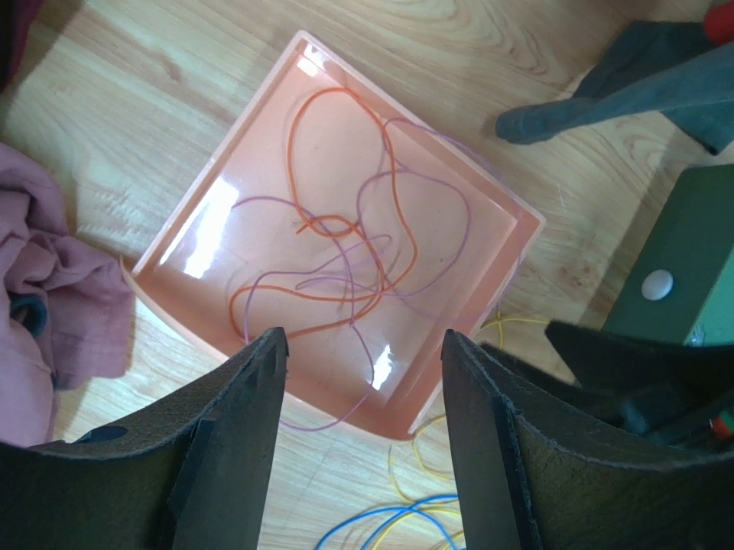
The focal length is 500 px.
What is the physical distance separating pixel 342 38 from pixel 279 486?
0.291 metres

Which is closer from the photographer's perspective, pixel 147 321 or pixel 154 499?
pixel 154 499

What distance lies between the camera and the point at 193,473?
0.228 ft

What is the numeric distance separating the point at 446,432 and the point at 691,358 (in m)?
0.178

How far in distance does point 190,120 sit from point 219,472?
25.4 cm

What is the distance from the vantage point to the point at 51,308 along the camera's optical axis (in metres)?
0.270

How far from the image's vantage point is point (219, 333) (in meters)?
0.301

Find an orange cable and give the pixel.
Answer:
(329, 230)

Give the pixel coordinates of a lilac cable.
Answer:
[469, 218]

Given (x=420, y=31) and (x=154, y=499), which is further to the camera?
(x=420, y=31)

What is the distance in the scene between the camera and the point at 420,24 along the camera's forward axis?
0.308 meters

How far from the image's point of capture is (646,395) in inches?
6.52

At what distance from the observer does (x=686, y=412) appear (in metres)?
0.165

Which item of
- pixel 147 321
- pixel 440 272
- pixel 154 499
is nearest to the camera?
pixel 154 499

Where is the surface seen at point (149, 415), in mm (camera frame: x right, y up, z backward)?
(-36, -23, -82)

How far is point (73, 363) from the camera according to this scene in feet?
0.912

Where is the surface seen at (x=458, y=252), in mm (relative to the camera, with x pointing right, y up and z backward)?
(61, 15, -331)

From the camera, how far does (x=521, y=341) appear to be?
353mm

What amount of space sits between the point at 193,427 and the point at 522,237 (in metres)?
0.278
